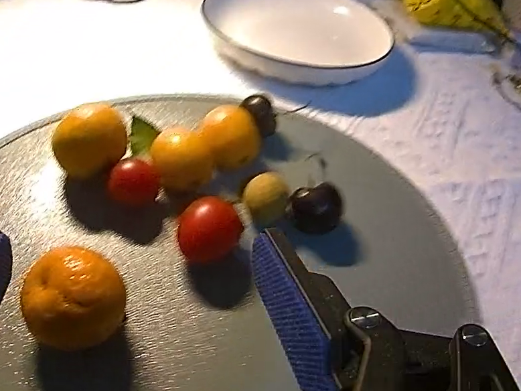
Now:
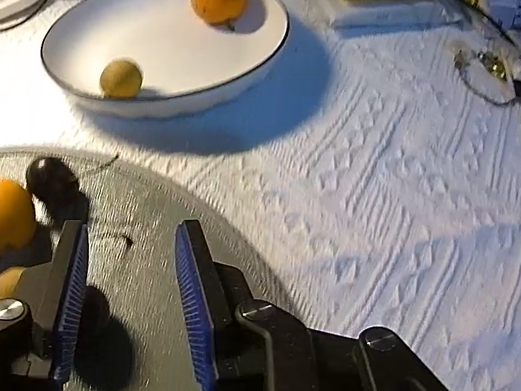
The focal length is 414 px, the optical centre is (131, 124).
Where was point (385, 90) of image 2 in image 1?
[451, 90]
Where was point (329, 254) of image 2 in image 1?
[445, 181]
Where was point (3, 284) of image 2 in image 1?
[264, 182]
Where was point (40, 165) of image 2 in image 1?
[252, 103]
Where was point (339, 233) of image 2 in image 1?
[446, 170]
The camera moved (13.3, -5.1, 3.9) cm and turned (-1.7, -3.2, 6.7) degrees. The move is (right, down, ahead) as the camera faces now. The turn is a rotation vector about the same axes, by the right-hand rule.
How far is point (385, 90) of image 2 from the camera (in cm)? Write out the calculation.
Same point in image 1: (451, 90)
Lens distortion: too large to triangulate
Depth ≈ 23.2 cm
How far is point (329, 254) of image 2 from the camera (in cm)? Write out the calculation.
Same point in image 1: (445, 181)
Lens distortion: too large to triangulate
Depth ≈ 16.3 cm
